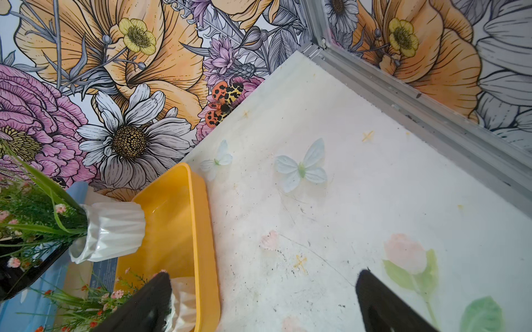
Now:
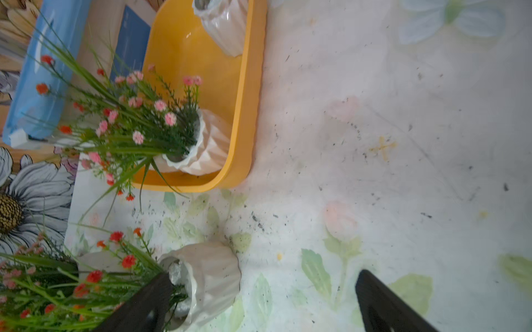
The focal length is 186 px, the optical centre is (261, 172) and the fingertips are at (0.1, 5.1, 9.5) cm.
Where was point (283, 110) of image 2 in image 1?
[233, 251]
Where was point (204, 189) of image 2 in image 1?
out of view
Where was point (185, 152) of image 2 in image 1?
[163, 324]
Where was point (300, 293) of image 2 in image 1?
out of view
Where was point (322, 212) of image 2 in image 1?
[282, 331]
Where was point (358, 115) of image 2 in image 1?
[279, 243]
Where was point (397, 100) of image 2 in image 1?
[296, 227]
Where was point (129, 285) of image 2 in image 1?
out of view
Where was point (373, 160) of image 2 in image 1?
[298, 273]
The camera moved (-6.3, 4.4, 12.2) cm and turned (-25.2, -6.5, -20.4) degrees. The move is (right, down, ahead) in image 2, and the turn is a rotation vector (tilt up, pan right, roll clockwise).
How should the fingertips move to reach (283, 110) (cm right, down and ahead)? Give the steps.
Match in image 1: (233, 251)
Lens distortion: small, but non-square pixels can throw off triangulation
Depth ≈ 27.6 cm
Right of the camera ≈ 3.4 cm
Down from the camera ≈ -8.7 cm
From the fingertips = (right, down, depth) - fingertips = (3.4, -8.7, 27.6) - (0.1, 5.1, 9.5) = (3.3, -13.8, 18.1) cm
Is that point where the fingertips would close? no
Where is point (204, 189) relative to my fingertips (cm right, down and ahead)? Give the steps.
Match in image 1: out of view, so can't triangulate
Depth ≈ 22.8 cm
Right of the camera ≈ -6.9 cm
Down from the camera ≈ 1.9 cm
From the fingertips = (right, down, depth) - fingertips = (-6.9, 1.9, 22.8) - (0.1, 5.1, 9.5) = (-7.0, -3.2, 13.3) cm
Is that point where the fingertips would close? no
